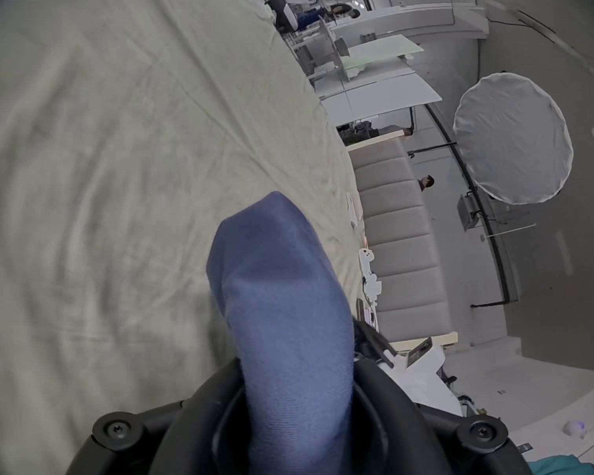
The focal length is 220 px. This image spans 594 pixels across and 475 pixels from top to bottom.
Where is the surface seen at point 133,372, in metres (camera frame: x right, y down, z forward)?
(-0.097, 0.078, 0.091)

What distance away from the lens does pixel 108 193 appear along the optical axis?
10.5 cm

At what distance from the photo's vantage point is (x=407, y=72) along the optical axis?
2672mm

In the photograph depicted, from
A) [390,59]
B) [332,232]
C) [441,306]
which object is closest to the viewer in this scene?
[332,232]

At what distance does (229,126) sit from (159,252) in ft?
0.602

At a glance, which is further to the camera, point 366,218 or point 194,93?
point 366,218

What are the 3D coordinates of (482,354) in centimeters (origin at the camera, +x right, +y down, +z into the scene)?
(479.1, 298.3, 390.0)

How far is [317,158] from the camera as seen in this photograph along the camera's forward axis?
60.5 cm

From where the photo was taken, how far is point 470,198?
4815 millimetres

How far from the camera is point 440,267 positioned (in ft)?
2.923

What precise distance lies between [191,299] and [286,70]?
68.9cm

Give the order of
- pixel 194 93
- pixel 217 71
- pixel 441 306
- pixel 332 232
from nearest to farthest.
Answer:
1. pixel 194 93
2. pixel 217 71
3. pixel 332 232
4. pixel 441 306

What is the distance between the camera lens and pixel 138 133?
0.424 feet

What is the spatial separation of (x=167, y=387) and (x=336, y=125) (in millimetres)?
3170

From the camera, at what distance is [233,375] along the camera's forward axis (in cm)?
7.4

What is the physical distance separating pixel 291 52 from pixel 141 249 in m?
0.943

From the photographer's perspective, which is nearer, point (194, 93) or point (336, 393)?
point (336, 393)

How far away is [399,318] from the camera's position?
0.888 meters

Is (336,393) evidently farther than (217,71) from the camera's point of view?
No

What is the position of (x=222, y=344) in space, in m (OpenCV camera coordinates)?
(-0.063, 0.089, 0.166)

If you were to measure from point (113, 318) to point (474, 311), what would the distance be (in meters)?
6.671

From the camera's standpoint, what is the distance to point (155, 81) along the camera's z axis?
14.4 centimetres

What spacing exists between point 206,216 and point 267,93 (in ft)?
1.087
